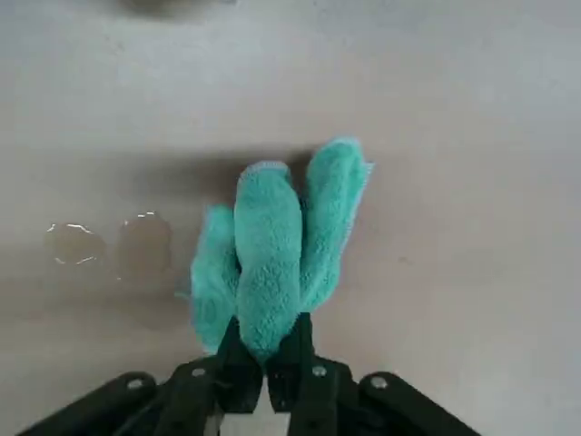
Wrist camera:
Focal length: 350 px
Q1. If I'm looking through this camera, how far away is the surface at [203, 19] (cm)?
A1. 21.3

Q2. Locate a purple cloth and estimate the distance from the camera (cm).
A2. Purple cloth not visible.

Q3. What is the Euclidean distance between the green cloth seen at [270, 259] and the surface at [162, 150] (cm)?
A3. 14.0

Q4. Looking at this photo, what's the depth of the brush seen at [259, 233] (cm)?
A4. No brush in this image.

